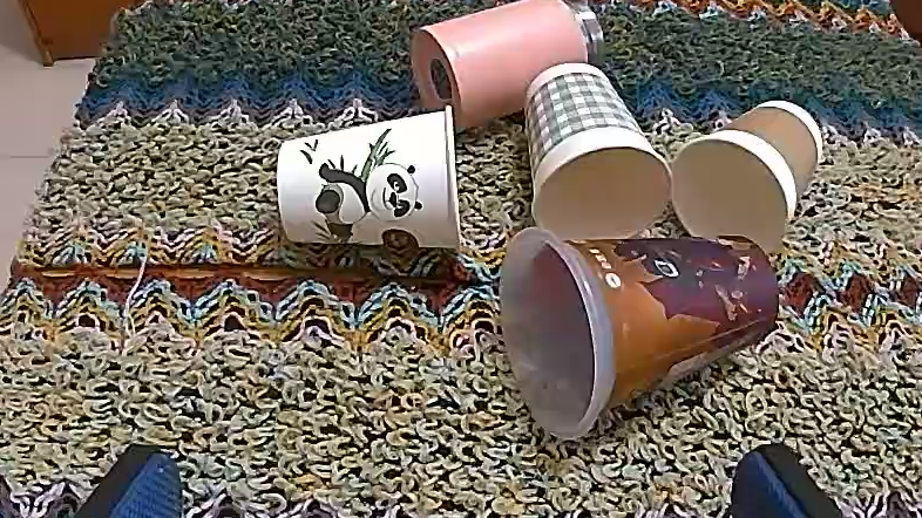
For the checked cup at (581, 151) to get to the panda cup at (372, 183), it must be dragged across the image to the left.
Left/right direction to push the pink tumbler to the brown-sleeved white cup at (745, 172): right.
The vertical direction in the picture that takes the panda cup at (372, 183) to the pink tumbler is up.
The way the pink tumbler must go, vertically in the frame, to land at the brown-sleeved white cup at (745, 172) is down.
Sliding the checked cup at (581, 151) over to the pink tumbler would move it in the image in this vertical direction: up.
